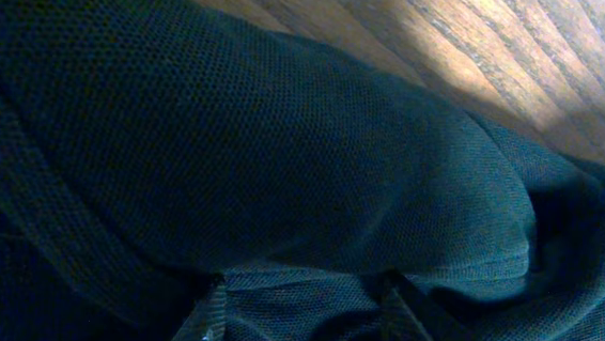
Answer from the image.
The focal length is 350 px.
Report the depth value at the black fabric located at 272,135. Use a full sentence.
The black fabric located at 272,135 sits 7.4 cm from the camera.

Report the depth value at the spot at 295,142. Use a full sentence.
The spot at 295,142 sits 7.7 cm from the camera.

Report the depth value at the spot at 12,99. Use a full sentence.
The spot at 12,99 sits 5.9 cm from the camera.

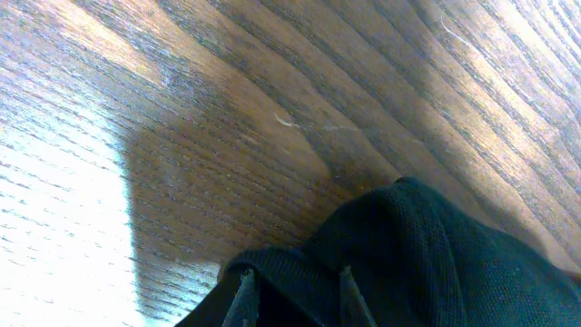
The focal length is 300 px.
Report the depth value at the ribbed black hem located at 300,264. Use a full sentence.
The ribbed black hem located at 300,264 sits 9.7 cm from the camera.

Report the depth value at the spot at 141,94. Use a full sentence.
The spot at 141,94 sits 8.3 cm from the camera.

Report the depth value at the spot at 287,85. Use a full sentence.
The spot at 287,85 sits 9.4 cm from the camera.

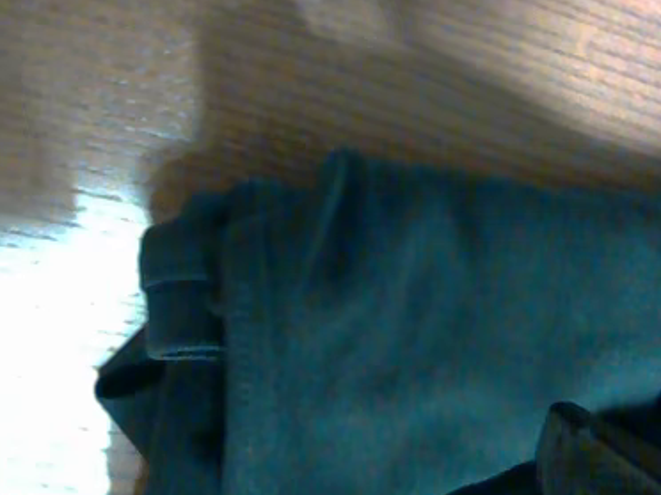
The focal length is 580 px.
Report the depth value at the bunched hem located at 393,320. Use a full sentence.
The bunched hem located at 393,320 sits 14.2 cm from the camera.

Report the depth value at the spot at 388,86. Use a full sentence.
The spot at 388,86 sits 14.7 cm from the camera.

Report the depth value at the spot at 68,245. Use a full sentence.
The spot at 68,245 sits 13.6 cm from the camera.

